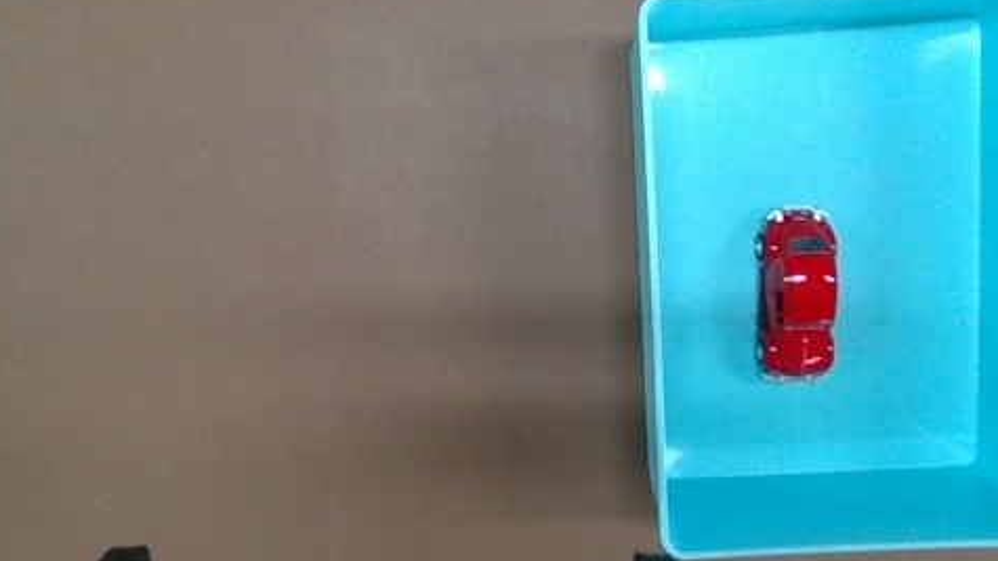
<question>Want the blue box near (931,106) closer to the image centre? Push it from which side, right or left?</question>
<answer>right</answer>
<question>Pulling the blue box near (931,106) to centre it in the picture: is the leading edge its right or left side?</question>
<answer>left</answer>
